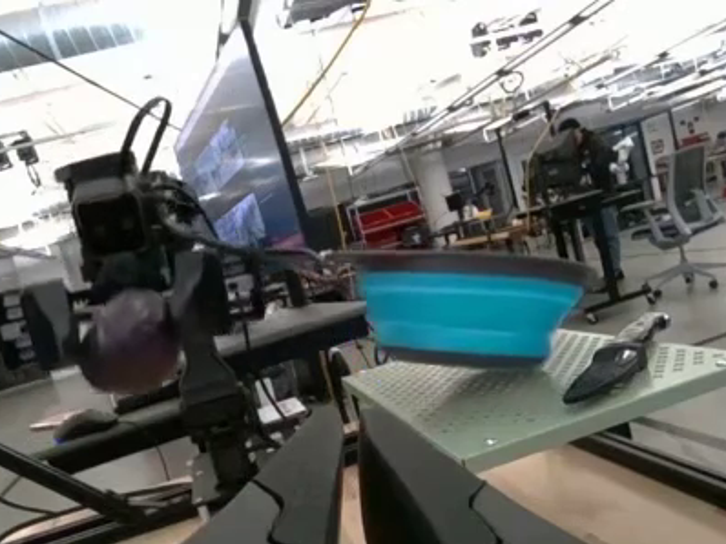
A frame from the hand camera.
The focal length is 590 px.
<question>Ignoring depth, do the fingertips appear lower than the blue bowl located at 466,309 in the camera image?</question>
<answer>Yes.</answer>
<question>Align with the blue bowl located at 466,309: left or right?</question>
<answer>The blue bowl located at 466,309? right.</answer>
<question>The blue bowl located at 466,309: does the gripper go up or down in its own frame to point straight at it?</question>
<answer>Go down.</answer>
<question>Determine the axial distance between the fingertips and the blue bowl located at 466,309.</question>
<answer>About 0.307 metres, forward only.</answer>
